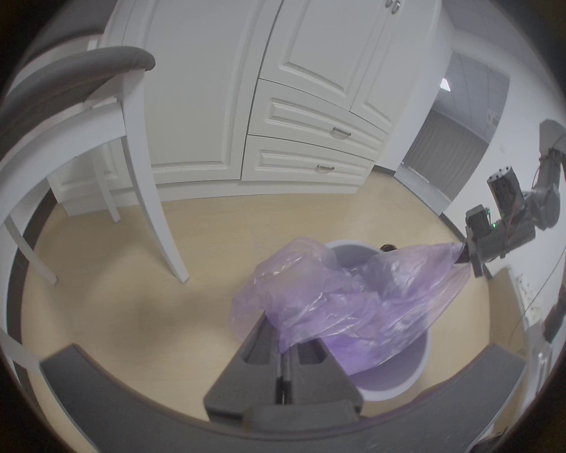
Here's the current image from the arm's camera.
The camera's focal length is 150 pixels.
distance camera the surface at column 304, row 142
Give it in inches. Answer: Estimated at 21.8 in.
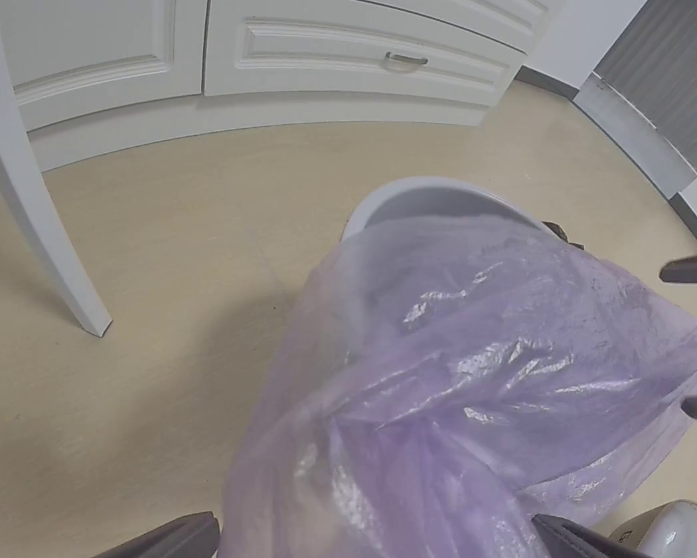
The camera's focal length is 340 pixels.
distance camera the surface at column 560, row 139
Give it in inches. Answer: Estimated at 50.6 in.
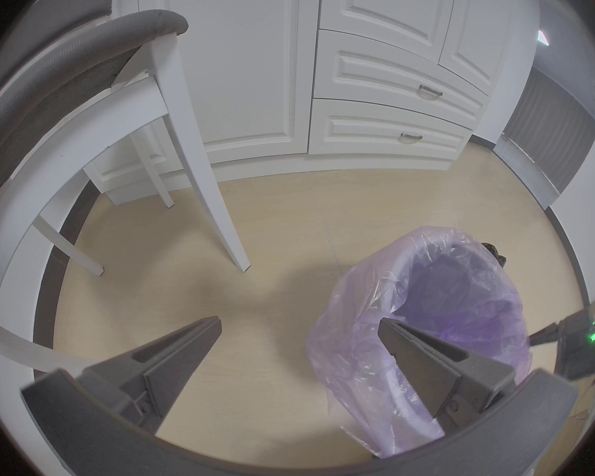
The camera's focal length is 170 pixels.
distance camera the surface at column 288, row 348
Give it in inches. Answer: Estimated at 12.3 in.
